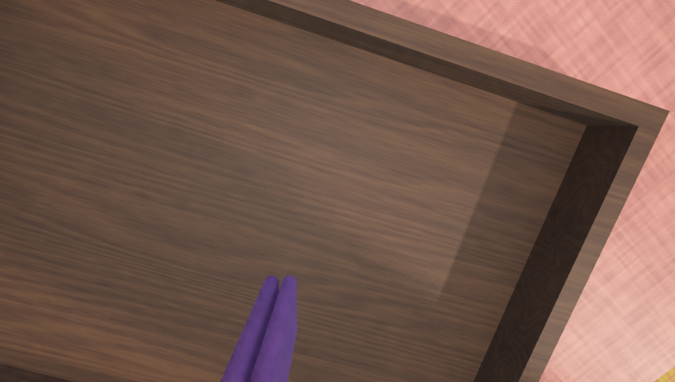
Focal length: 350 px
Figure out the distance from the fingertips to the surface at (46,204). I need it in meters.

My estimate: 0.101m.

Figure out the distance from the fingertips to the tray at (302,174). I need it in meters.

My estimate: 0.049m.

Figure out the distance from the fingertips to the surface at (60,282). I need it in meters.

My estimate: 0.099m.

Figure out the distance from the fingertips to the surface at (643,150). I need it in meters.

My estimate: 0.118m.

